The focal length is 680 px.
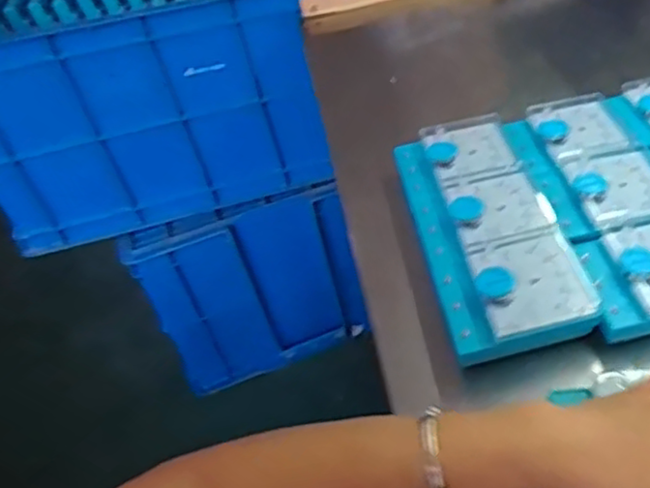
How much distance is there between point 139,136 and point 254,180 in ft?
0.69

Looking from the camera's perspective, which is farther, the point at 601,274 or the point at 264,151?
the point at 264,151

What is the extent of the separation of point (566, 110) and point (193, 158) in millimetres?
781

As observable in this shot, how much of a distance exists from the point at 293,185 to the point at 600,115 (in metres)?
0.77

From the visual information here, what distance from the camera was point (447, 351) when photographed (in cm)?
53.7

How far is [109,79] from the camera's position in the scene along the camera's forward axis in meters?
1.24

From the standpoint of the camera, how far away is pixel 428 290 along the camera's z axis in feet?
1.88

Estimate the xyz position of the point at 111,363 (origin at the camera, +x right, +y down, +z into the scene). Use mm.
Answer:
(-532, 306, 1947)

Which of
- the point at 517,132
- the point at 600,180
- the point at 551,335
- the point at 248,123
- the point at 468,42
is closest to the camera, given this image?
the point at 551,335

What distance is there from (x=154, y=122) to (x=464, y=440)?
1009 mm

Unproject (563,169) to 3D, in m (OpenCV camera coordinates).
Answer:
(0.229, -0.071, 0.629)

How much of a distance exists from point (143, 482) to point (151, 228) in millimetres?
1018

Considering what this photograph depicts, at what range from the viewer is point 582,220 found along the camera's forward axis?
0.57m

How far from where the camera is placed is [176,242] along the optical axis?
53.58 inches

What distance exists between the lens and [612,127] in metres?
0.66

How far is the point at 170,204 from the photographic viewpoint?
1.35 m

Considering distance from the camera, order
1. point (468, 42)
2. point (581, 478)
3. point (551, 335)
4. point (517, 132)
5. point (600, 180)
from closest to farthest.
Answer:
1. point (581, 478)
2. point (551, 335)
3. point (600, 180)
4. point (517, 132)
5. point (468, 42)

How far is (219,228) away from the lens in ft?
4.49

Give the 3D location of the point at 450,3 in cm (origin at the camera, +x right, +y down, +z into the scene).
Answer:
(21.1, -40.8, 112.8)

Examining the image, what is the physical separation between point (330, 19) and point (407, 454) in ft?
2.85

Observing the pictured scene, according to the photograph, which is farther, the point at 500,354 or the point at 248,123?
the point at 248,123

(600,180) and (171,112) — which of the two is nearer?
(600,180)

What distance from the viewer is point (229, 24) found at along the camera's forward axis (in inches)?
45.53
